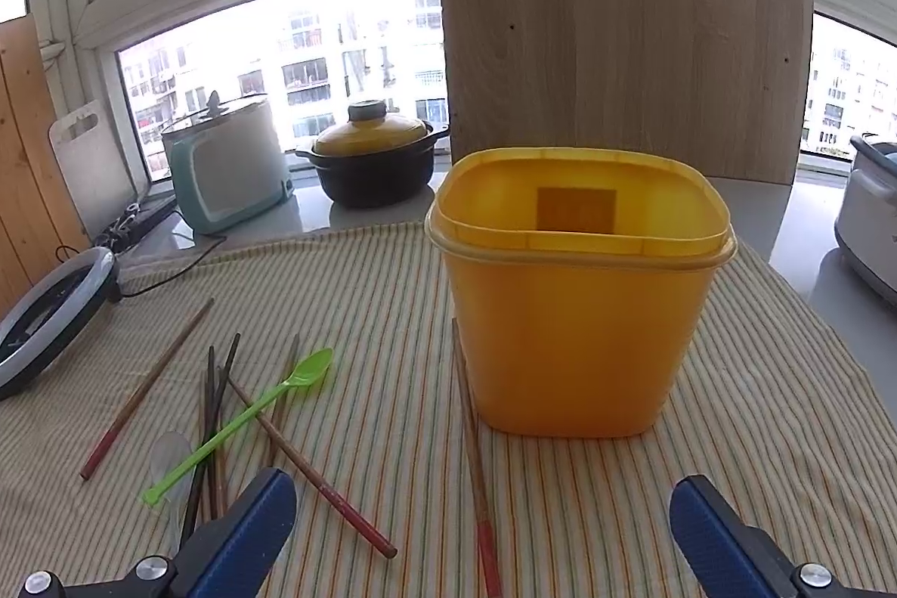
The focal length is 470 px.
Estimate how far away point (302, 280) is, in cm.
42.9
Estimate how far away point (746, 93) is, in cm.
54.5
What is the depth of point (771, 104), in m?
0.550
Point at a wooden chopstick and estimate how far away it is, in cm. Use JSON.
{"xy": [485, 537], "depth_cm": 22.7}
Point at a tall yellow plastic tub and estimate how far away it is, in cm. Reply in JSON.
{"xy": [582, 261], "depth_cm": 18.1}
